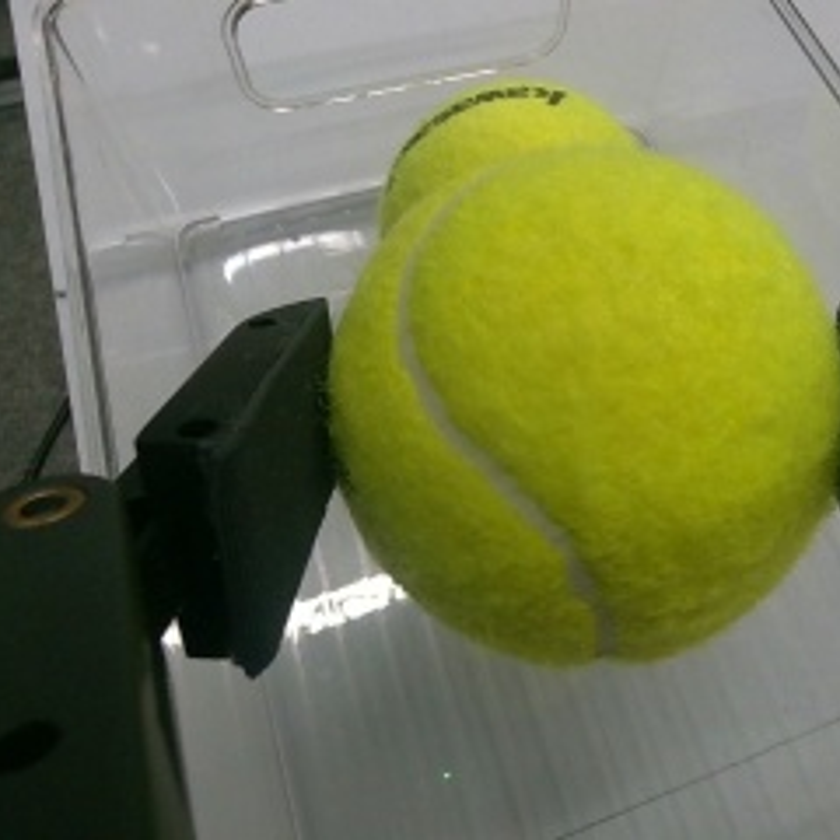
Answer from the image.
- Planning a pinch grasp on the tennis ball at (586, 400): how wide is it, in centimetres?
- 6.5 cm
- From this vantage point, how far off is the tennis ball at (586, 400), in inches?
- 3.3 in
